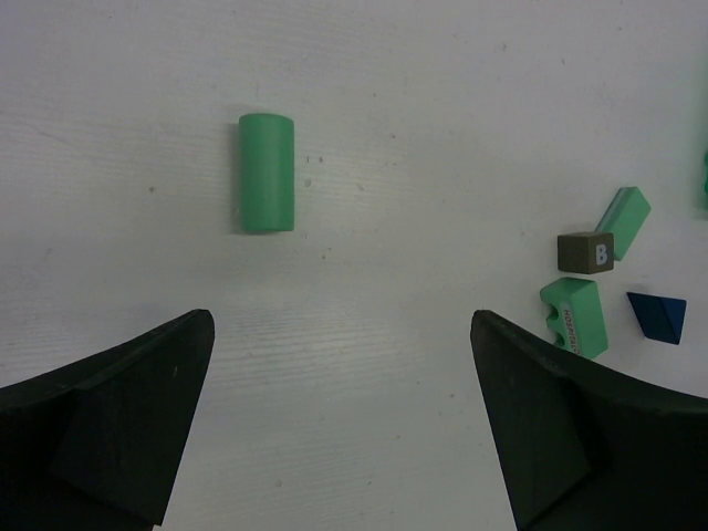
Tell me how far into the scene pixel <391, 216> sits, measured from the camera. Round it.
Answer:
Approximately 28 cm.
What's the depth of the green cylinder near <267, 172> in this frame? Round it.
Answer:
Approximately 22 cm.
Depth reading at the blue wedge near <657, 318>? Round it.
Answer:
Approximately 38 cm.
